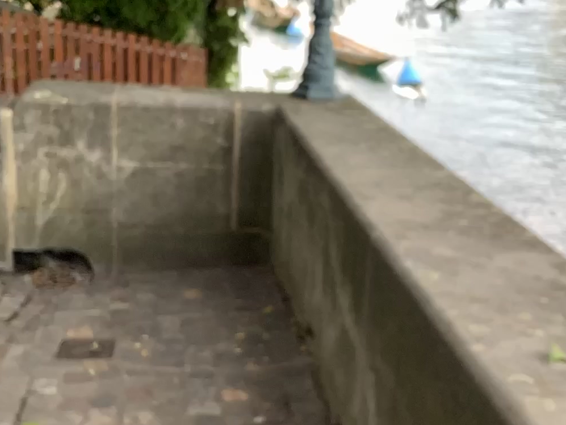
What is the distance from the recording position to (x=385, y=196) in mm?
2685

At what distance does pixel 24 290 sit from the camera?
4.01 m

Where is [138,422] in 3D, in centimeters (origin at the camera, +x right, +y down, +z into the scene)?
(-45, 65, 282)

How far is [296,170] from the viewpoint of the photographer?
3.58m

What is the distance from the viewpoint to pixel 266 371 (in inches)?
128

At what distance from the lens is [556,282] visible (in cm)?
206

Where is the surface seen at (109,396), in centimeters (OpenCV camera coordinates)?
(-57, 61, 299)

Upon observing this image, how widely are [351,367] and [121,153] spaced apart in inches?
78.6

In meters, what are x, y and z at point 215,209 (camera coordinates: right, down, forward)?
(-0.32, -0.01, 4.35)

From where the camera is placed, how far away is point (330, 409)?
9.65 feet

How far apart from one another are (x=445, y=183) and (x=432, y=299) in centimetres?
112

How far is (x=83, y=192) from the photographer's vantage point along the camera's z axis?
4.24 meters

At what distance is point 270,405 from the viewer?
299 cm

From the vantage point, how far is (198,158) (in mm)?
4282
